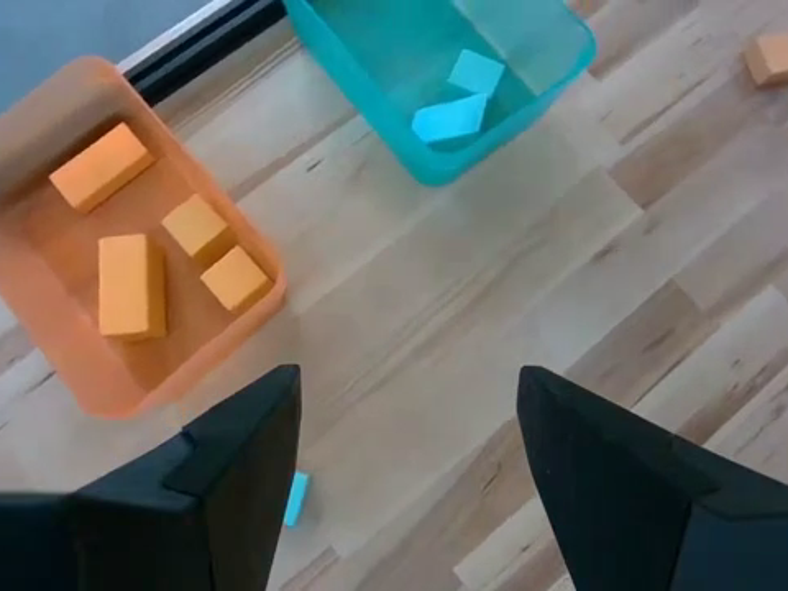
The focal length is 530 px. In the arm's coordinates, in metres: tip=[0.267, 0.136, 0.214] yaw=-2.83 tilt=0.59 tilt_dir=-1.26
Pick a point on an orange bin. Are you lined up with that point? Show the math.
Orange bin: pixel (22, 148)
Where the gripper would land: (388, 417)
Offset right in the image ≈ -0.226 m
Offset up in the image ≈ 0.163 m
Image right, in the arm's axes = (cos(yaw), sin(yaw)) = (cos(-2.83), sin(-2.83)) = (-0.952, -0.307)
Image up, in the arm's axes = (-sin(yaw), cos(yaw)) = (0.307, -0.952)
Move = offset right × image right + offset up × image up = -0.226 × (-0.952, -0.307) + 0.163 × (0.307, -0.952) = (0.265, -0.086) m
New position = tip + move = (0.267, 0.136) + (0.265, -0.086) = (0.532, 0.050) m
Distance to move = √(0.265² + (-0.086)²) = 0.279 m
Lined up (within 0.02 m)? 0.279 ≥ 0.02, so no
